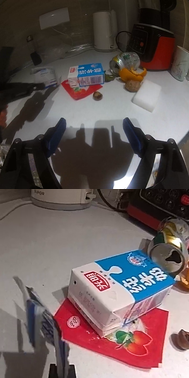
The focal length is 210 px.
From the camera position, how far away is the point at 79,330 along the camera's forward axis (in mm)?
206

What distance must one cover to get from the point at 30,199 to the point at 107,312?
1.378 ft

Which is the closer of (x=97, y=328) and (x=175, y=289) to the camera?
(x=97, y=328)

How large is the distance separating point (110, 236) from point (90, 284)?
0.21m

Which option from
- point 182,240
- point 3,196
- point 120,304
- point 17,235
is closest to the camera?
point 120,304

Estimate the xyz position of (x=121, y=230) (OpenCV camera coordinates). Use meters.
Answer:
(0.056, -0.105, 0.410)

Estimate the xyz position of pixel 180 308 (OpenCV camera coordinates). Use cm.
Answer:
(11.6, 2.9, 26.6)

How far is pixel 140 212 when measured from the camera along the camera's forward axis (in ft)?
1.41

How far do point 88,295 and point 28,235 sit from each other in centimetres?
20.2

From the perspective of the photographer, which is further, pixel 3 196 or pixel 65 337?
pixel 3 196

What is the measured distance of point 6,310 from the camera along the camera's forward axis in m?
0.21

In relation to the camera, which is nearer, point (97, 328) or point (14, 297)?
point (97, 328)

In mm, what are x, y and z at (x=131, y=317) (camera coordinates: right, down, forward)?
(40, 35, 220)

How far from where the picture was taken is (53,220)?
0.40 meters

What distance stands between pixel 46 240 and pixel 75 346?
0.20 m

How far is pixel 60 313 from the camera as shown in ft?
0.71

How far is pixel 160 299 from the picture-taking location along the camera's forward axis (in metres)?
0.24

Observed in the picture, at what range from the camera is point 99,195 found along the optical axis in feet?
1.61

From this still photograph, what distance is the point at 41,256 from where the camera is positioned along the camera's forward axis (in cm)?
30.0

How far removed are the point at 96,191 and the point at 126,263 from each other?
0.31 metres

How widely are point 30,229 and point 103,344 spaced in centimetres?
25.4

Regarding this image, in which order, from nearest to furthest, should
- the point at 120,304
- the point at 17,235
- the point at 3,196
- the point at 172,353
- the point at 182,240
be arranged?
the point at 120,304 → the point at 172,353 → the point at 182,240 → the point at 17,235 → the point at 3,196

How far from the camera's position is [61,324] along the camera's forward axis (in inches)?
8.14
